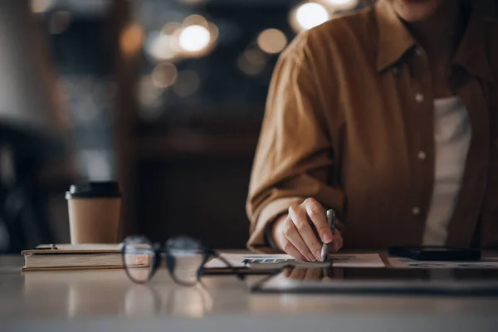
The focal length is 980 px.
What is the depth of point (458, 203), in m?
1.887
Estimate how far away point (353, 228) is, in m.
1.909
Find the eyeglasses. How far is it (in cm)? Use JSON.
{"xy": [174, 258], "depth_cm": 127.7}
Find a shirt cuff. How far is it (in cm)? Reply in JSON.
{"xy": [267, 221], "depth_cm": 168.9}
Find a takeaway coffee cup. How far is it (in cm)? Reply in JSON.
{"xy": [94, 212], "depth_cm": 168.5}
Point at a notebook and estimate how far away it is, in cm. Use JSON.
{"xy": [72, 257], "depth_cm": 146.8}
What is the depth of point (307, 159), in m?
1.818
